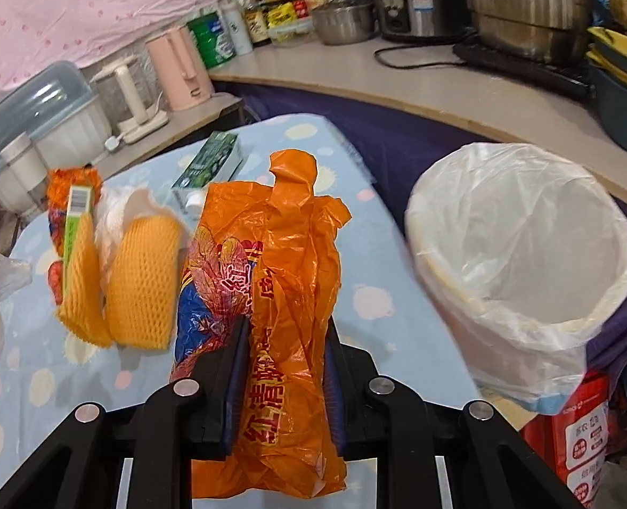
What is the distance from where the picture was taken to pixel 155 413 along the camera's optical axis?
0.216 ft

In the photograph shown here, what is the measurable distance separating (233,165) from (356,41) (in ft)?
1.979

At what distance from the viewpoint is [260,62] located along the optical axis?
808mm

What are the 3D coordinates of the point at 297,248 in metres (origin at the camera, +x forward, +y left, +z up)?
(0.123, 0.006, 0.002)

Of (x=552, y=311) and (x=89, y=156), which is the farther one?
(x=89, y=156)

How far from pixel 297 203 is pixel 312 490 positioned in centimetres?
10.9

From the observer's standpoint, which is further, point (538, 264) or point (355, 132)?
point (355, 132)

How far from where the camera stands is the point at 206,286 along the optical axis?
0.455 ft

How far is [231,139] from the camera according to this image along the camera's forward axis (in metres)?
0.429

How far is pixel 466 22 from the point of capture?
624 mm

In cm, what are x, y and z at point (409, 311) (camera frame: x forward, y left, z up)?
(27.1, -8.2, -4.9)

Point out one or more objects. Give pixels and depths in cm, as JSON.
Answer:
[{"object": "white-lined bin", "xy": [522, 258], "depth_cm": 40.9}, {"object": "long orange printed bag", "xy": [277, 311], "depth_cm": 11.4}]

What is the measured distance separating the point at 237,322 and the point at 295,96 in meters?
0.760

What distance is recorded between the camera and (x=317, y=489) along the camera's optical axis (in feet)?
0.314

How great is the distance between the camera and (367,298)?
0.939 feet

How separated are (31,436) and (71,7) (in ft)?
3.514

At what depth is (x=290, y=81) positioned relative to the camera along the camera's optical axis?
2.044 ft

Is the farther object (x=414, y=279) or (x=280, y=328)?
(x=414, y=279)
